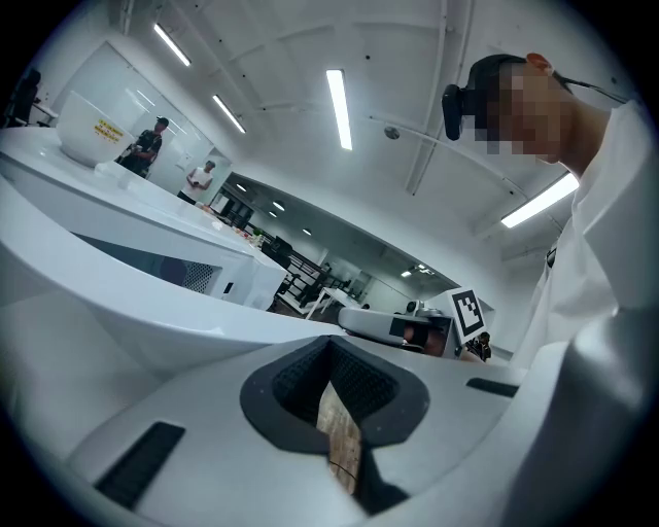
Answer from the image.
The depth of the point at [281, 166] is 3.748 m.
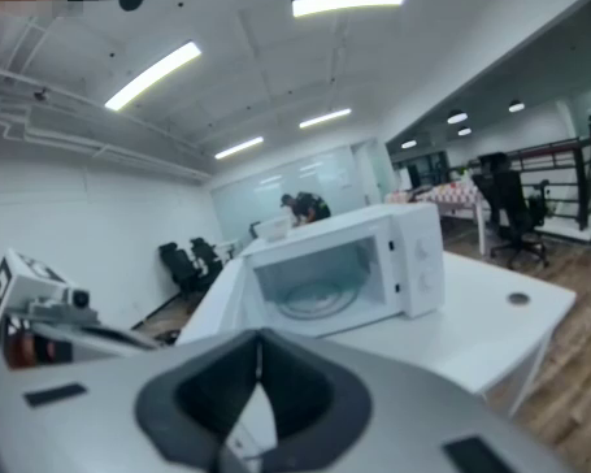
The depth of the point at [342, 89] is 4.115 m.
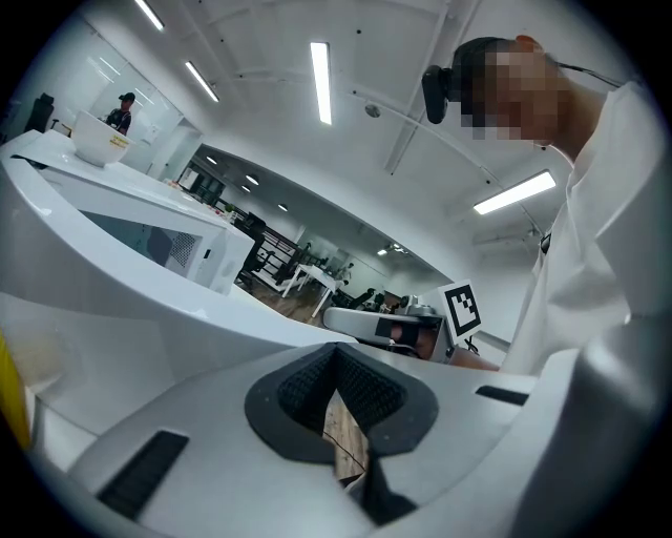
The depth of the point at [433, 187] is 2.696 m.
